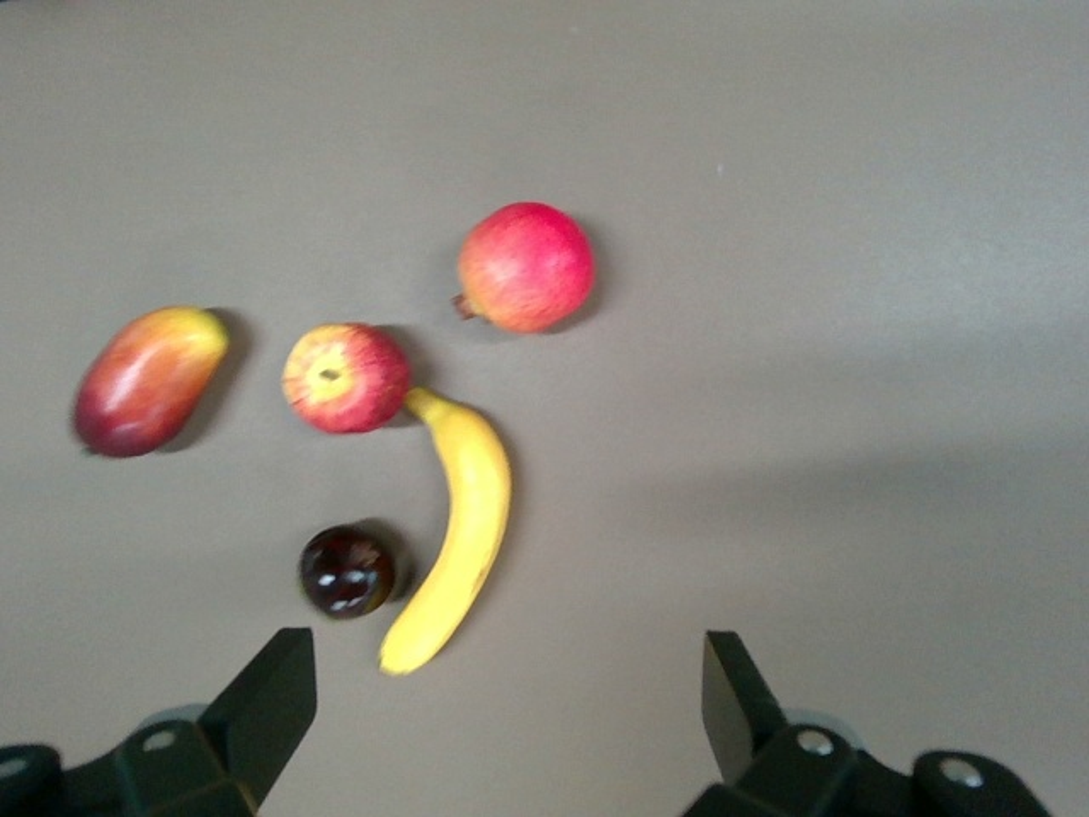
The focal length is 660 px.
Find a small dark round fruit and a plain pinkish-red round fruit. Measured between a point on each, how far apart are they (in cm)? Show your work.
Small dark round fruit: at (346, 569), depth ≈ 41.0 cm
Plain pinkish-red round fruit: at (528, 256), depth ≈ 36.4 cm
Offset in the image plane ≈ 21.7 cm
Depth offset = 41.0 − 36.4 = 4.6 cm
Total distance = √(offset in the image plane² + depth offset²) = √(21.7² + 4.6²) = 22.2 cm
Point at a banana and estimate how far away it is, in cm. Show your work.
Location: (470, 451)
Edges: (437, 652), (461, 406)
Apparent span = √((461 − 437)² + (652 − 406)²) = 247 px
Physical span ≈ 16.2 cm
Distance = focal length × physical span ÷ apparent span = 660 × 16.2 ÷ 247 = 43.3 cm
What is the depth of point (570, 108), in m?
0.421
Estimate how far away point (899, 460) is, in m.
0.417
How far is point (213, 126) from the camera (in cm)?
44.5
